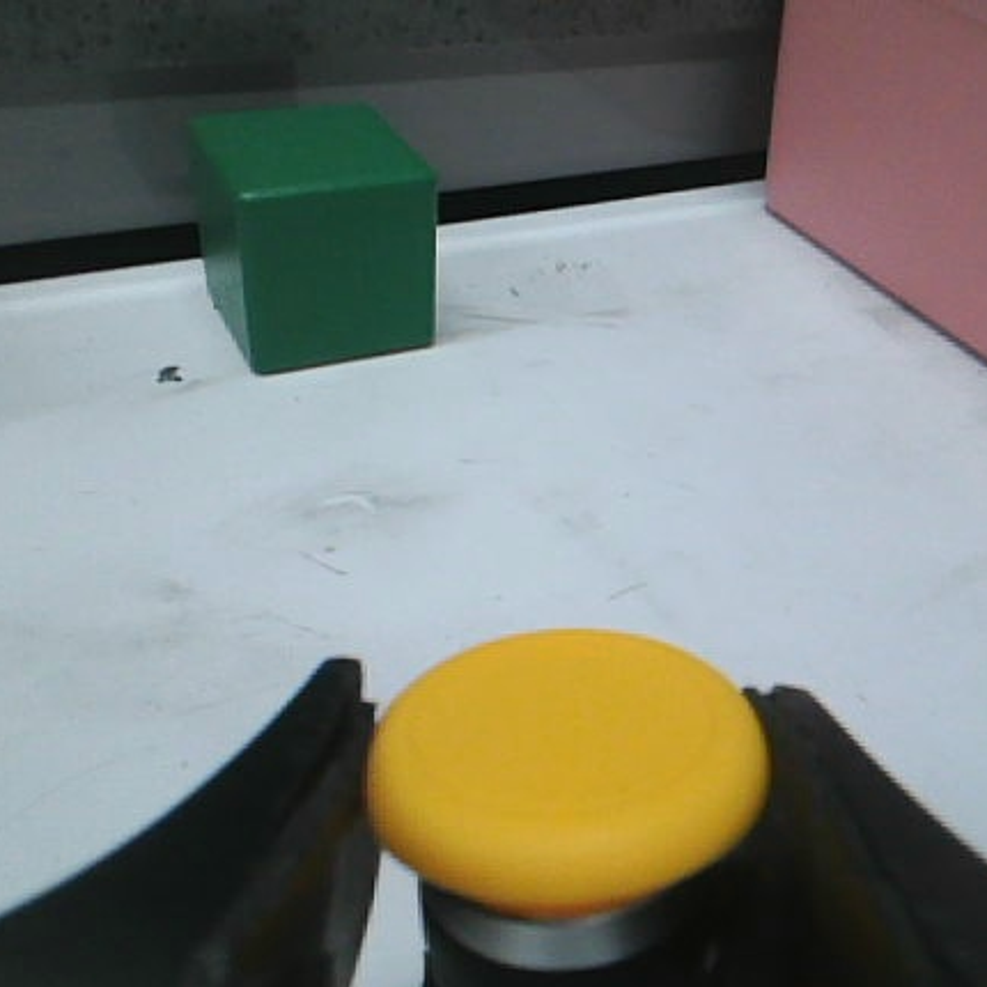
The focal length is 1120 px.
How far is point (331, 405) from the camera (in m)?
0.279
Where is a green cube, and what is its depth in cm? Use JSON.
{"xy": [315, 205], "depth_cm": 26.4}
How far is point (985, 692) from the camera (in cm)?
22.4
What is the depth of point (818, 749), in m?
0.103
